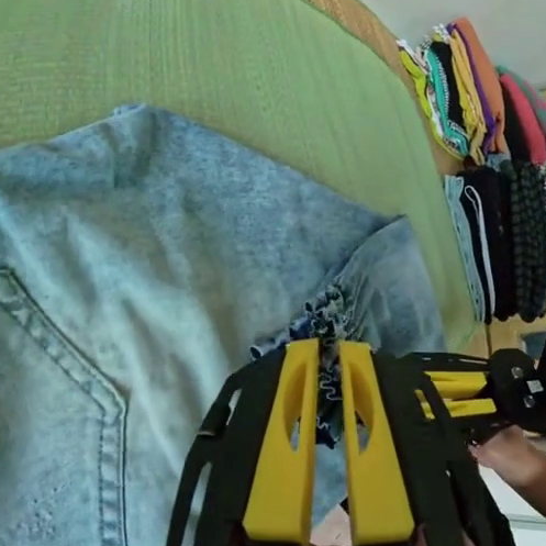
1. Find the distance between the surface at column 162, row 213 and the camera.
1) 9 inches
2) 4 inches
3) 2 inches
1)
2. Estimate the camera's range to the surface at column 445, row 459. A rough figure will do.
2 inches
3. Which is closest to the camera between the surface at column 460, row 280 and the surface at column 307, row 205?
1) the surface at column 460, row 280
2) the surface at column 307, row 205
2)
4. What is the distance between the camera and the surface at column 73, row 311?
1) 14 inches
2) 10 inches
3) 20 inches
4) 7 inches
4)
